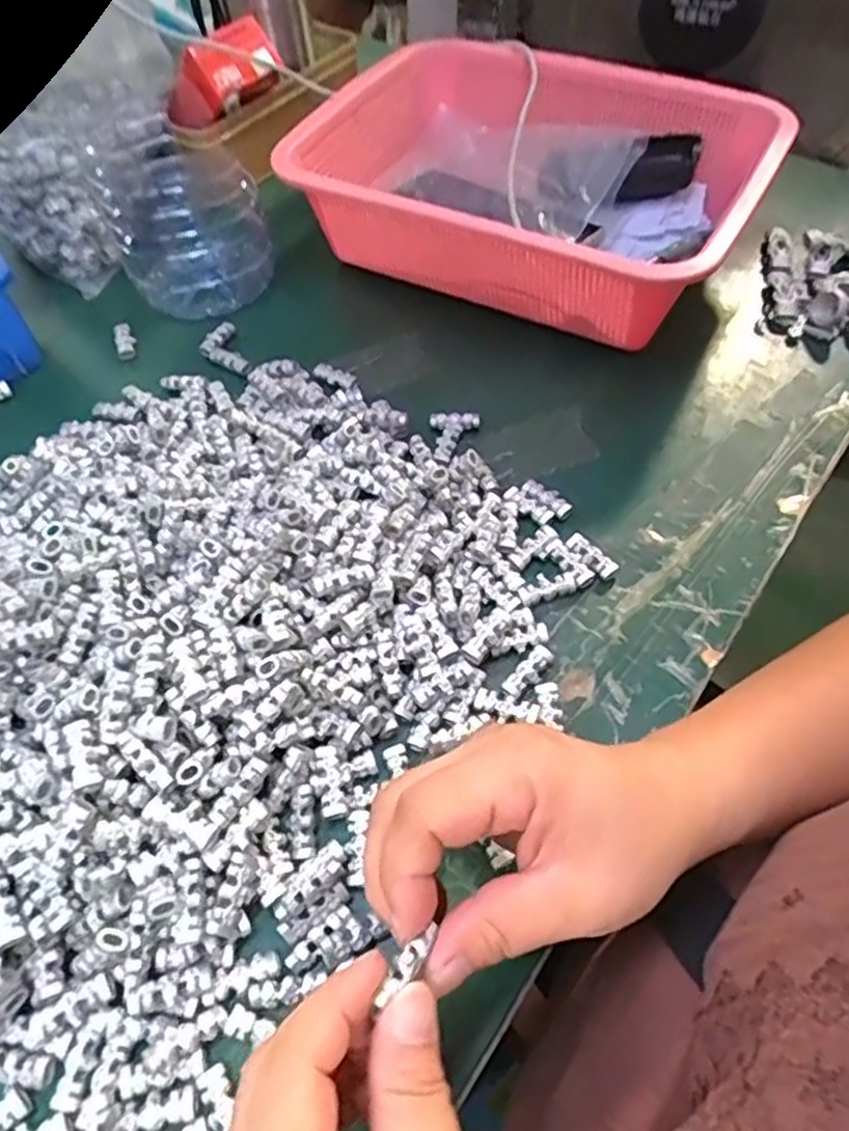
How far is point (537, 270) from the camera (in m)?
0.463
